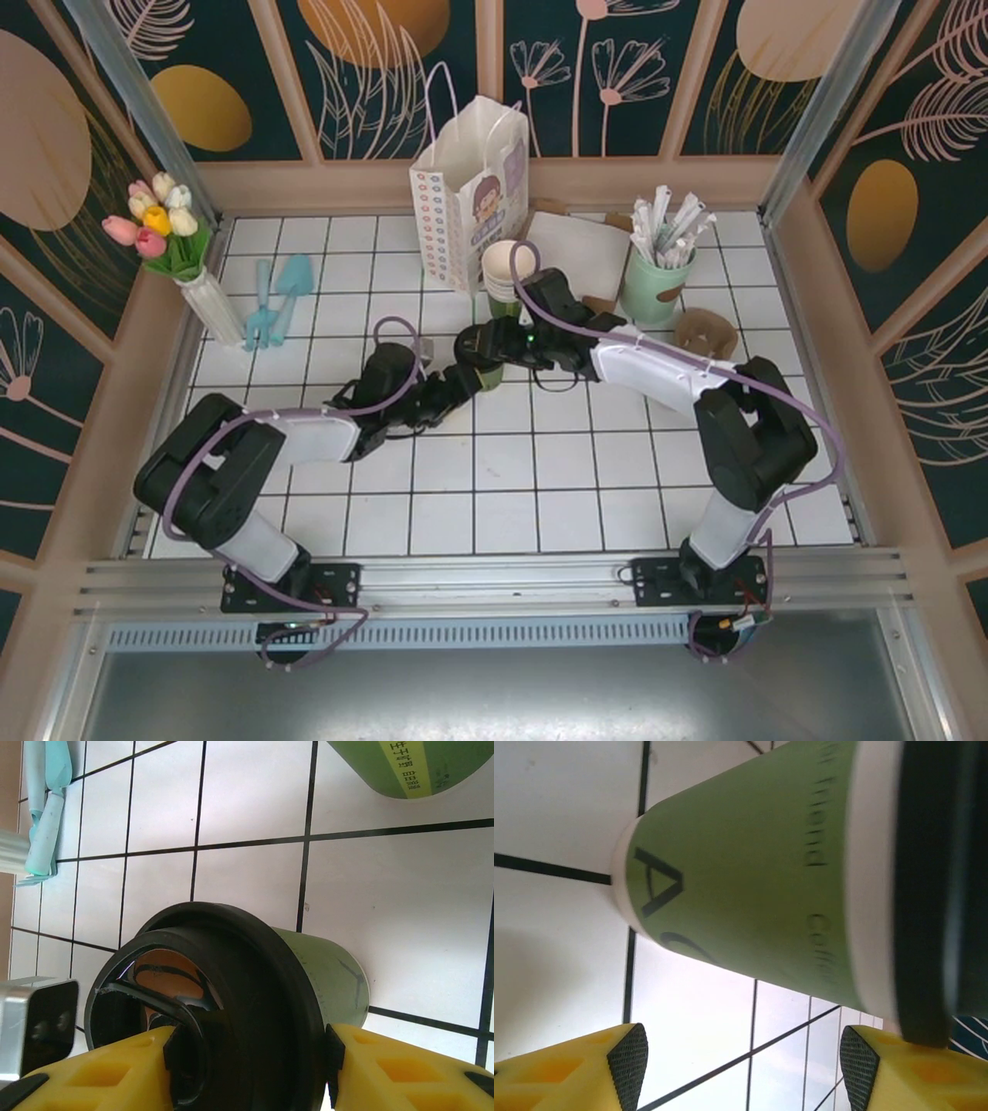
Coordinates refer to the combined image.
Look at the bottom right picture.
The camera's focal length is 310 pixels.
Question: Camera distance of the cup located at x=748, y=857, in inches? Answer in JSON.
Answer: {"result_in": 2.8}

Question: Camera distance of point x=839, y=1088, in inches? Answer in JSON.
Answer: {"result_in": 15.1}

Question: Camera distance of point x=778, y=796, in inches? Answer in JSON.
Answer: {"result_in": 2.6}

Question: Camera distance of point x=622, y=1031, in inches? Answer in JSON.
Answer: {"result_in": 3.3}

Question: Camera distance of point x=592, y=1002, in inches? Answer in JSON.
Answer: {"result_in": 4.5}

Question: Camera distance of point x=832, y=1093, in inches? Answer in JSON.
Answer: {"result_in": 14.4}

